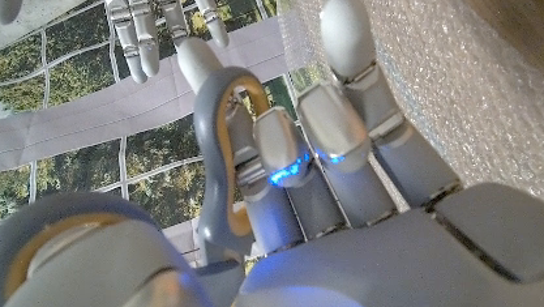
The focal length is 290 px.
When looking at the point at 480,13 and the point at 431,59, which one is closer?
the point at 480,13

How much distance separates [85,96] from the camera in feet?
2.45

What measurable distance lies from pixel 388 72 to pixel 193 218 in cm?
42.8

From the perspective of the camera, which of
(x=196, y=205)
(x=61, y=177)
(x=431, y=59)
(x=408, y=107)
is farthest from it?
(x=61, y=177)

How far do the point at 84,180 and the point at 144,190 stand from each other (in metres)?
0.14

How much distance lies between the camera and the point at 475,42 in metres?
0.19

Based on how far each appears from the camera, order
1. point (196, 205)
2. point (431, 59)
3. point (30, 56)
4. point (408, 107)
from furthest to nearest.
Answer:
point (30, 56) > point (196, 205) > point (408, 107) > point (431, 59)

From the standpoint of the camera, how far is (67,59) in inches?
31.45

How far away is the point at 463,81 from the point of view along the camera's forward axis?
0.715ft

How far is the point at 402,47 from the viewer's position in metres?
0.28

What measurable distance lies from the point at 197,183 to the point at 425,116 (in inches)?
17.56

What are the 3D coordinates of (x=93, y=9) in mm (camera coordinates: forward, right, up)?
(847, -512, 378)

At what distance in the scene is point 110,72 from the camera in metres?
0.76

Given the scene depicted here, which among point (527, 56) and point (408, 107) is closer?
point (527, 56)

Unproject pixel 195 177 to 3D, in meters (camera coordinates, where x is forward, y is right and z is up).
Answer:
(0.605, -0.159, -0.045)

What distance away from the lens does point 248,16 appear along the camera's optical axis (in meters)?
0.73

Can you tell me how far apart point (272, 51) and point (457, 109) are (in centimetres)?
50.3

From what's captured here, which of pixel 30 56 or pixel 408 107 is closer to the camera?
pixel 408 107

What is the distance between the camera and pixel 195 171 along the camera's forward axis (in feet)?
2.00

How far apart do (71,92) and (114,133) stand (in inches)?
7.82

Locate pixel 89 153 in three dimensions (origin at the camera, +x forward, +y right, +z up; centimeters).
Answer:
(66.3, -41.2, 0.0)

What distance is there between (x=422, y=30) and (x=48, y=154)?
773mm

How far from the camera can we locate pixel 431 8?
22.2 cm
